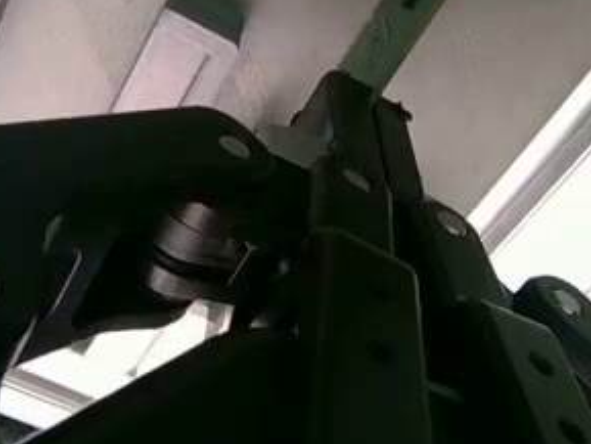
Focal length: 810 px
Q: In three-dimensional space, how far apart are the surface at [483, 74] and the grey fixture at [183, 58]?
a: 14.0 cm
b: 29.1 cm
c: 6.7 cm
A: c
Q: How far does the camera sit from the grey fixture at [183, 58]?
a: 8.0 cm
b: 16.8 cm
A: b
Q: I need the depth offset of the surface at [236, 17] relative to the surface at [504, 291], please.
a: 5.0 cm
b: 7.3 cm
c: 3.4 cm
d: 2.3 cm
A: a
